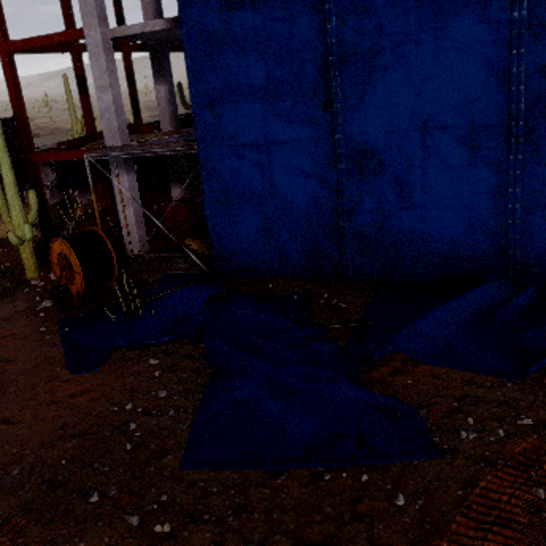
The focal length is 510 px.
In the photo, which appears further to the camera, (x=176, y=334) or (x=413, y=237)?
(x=413, y=237)

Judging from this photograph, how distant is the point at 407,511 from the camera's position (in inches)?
288

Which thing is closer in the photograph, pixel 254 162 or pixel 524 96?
pixel 524 96

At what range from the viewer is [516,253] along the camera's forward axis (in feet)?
42.1

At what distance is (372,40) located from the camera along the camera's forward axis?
1172 centimetres

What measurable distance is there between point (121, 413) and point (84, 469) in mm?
1370

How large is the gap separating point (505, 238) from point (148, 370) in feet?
29.5

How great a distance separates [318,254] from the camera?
14.3 metres

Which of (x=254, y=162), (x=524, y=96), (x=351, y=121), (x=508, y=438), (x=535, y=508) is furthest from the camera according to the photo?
(x=254, y=162)

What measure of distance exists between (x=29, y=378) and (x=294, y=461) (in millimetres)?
6407

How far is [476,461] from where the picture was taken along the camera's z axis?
26.4 ft

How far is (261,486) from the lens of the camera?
7.88 metres

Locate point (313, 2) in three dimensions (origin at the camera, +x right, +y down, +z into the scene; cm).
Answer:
(96, -657, 1172)

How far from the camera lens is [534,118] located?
37.8 feet

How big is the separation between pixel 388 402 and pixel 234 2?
9.99 metres

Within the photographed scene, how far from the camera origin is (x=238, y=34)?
1248 centimetres

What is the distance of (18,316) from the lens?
14.3 meters

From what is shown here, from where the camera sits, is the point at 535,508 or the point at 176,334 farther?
the point at 176,334

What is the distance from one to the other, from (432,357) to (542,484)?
3.22 metres

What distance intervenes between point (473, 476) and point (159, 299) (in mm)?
8908

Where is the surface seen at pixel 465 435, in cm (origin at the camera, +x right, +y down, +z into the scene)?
(296, 247, 850)

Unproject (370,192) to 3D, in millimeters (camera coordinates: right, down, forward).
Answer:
(2480, -2140, 13214)

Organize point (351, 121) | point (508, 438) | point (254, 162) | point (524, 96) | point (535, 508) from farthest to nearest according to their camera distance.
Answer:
1. point (254, 162)
2. point (351, 121)
3. point (524, 96)
4. point (508, 438)
5. point (535, 508)
